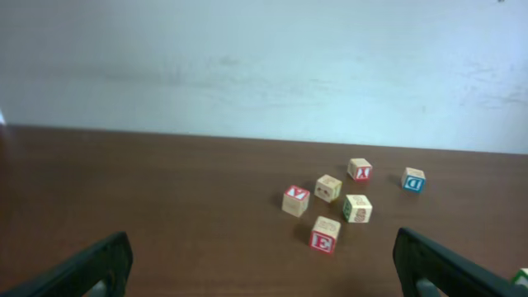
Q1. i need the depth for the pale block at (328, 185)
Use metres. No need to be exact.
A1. 0.42

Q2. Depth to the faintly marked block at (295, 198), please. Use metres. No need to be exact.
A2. 0.39

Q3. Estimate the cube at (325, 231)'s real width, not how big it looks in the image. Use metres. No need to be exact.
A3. 0.03

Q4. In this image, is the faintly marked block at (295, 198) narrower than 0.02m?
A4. Nope.

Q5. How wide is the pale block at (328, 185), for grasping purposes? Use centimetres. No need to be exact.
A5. 4

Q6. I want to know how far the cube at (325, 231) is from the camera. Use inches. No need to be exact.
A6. 13

